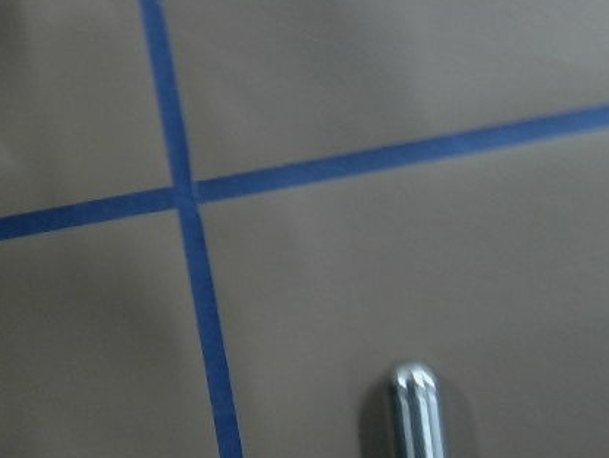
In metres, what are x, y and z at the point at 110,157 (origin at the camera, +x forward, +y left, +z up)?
(0.298, 0.083, 0.030)

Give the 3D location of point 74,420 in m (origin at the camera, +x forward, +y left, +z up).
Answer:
(0.291, 0.098, -0.081)

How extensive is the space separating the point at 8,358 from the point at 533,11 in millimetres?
268

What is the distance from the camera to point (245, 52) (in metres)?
0.297

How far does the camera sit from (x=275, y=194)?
0.957 ft

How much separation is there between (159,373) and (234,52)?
5.53 inches

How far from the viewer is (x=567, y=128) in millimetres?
284

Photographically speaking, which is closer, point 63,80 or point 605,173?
point 605,173

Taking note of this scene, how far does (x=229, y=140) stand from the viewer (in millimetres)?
295

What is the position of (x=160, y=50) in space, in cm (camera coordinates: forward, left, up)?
(29.9, 6.1, 7.6)

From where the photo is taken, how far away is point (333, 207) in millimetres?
289

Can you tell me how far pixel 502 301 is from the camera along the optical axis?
281mm

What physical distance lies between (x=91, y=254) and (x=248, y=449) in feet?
0.349

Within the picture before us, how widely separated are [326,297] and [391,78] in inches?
3.81

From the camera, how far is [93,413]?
29.1 cm

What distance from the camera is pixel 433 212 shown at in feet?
0.938

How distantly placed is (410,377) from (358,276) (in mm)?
48

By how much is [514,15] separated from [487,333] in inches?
5.31

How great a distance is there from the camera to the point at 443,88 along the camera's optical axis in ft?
0.949
